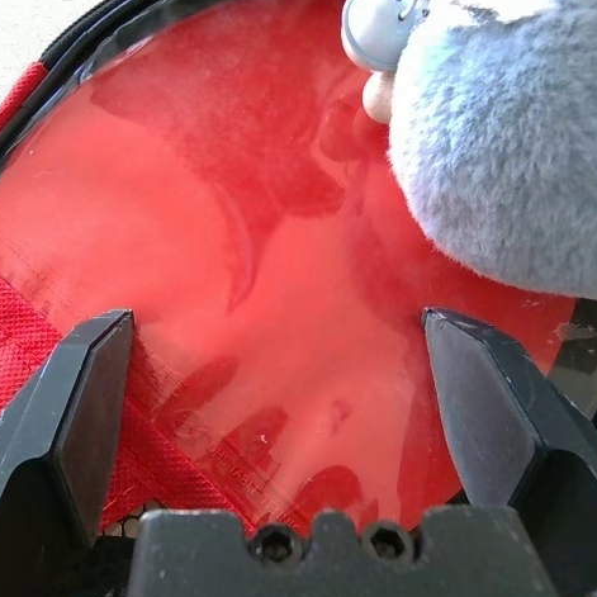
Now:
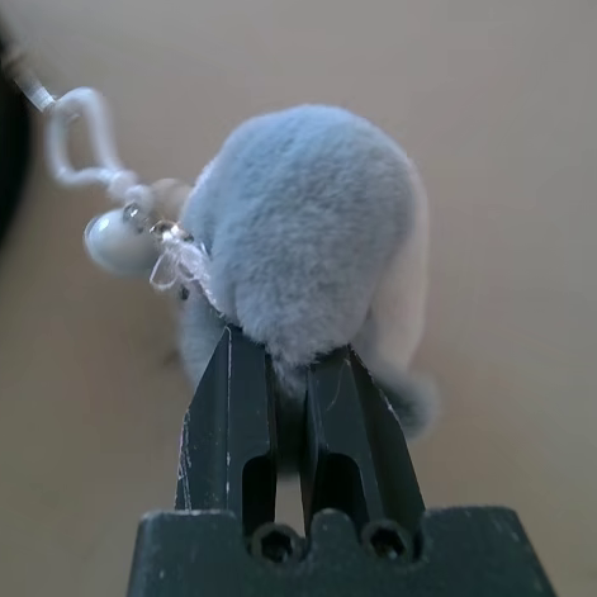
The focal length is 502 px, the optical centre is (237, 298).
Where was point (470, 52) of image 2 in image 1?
out of view
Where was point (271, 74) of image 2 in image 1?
out of view
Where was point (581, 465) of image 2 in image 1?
out of view
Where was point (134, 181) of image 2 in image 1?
out of view
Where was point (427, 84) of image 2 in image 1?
out of view
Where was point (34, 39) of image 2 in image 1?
out of view
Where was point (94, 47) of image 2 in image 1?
out of view
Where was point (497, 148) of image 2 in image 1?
out of view
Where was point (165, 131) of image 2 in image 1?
out of view
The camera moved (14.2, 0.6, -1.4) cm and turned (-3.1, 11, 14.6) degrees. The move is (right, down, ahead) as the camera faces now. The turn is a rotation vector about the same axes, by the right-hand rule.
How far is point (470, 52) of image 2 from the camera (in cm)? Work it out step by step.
Same point in image 1: out of view, so can't triangulate
Estimated depth ≈ 16.8 cm
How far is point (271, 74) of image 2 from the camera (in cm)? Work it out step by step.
Same point in image 1: out of view, so can't triangulate
Estimated depth ≈ 16.5 cm
